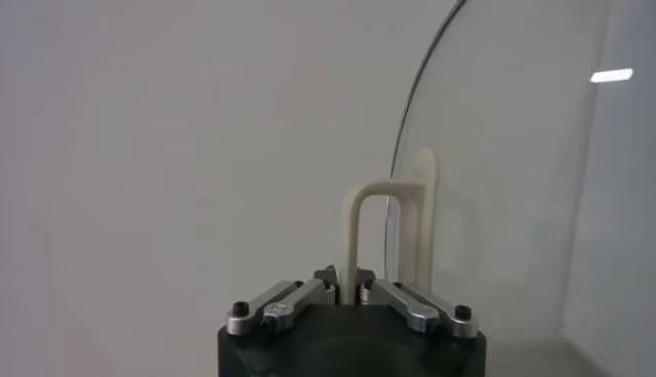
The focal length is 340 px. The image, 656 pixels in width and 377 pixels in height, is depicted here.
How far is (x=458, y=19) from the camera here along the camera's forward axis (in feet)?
1.651

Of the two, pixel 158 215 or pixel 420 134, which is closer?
pixel 420 134

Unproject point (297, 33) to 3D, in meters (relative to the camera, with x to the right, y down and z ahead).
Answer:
(-0.049, -0.242, 0.521)

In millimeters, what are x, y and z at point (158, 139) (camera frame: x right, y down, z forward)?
(-290, -85, 568)

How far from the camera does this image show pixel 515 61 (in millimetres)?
499

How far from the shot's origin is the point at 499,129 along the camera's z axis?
511 millimetres

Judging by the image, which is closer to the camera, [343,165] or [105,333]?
[343,165]

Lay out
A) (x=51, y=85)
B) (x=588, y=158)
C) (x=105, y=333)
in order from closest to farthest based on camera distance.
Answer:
(x=588, y=158)
(x=51, y=85)
(x=105, y=333)

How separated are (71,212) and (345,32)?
22.63 inches

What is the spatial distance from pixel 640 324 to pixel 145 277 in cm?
73.7

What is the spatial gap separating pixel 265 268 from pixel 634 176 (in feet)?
1.784

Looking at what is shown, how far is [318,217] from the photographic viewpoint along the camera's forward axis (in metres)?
0.570

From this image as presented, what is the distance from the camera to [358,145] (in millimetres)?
544

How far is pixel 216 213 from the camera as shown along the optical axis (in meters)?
0.583

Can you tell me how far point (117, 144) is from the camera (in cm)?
57.5

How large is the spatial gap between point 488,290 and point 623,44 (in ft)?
1.260

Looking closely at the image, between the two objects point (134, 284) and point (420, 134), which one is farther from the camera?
point (134, 284)

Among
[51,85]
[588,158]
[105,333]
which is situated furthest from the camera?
[105,333]

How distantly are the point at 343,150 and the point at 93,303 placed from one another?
1.815 feet

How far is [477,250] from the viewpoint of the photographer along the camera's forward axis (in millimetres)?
527

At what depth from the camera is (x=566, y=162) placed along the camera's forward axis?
0.500m

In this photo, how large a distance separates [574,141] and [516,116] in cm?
9.2

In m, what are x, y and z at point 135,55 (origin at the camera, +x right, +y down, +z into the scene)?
(-0.317, -0.219, 0.546)
